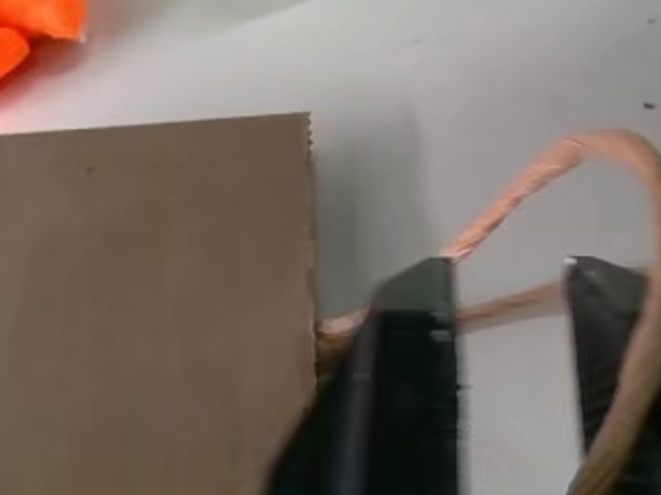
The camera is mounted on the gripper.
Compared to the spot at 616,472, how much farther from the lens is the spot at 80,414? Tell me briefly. The spot at 80,414 sits 10.6 centimeters further back.
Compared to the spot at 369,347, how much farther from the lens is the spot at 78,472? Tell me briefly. The spot at 78,472 sits 9.1 centimeters further back.
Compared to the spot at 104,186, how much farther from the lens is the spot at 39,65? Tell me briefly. The spot at 39,65 sits 9.3 centimeters further back.
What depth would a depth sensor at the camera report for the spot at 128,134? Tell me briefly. Roughly 21.4 centimeters from the viewpoint.
